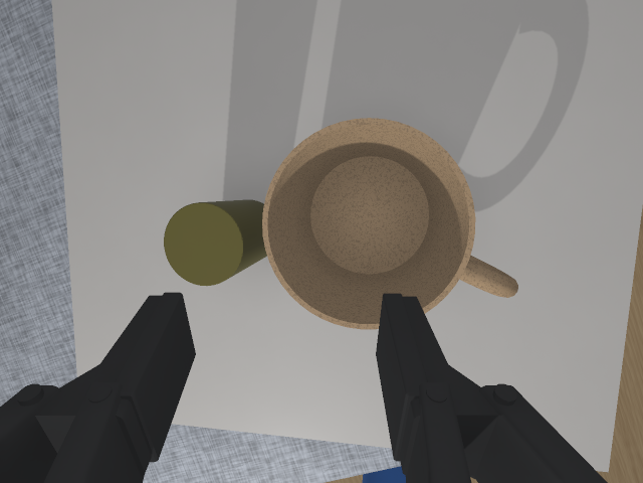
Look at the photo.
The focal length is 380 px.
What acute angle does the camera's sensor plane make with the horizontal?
11°.
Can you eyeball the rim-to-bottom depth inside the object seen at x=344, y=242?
0.077 metres.
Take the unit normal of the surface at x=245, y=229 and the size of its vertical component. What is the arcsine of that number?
1°.
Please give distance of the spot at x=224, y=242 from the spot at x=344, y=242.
0.084 metres.
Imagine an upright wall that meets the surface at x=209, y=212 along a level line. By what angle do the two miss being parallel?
90°.
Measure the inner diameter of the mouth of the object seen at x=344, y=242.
0.085 metres.
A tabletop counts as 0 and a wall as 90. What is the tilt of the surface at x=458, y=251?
86°.
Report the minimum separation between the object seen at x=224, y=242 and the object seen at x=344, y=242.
0.015 metres.
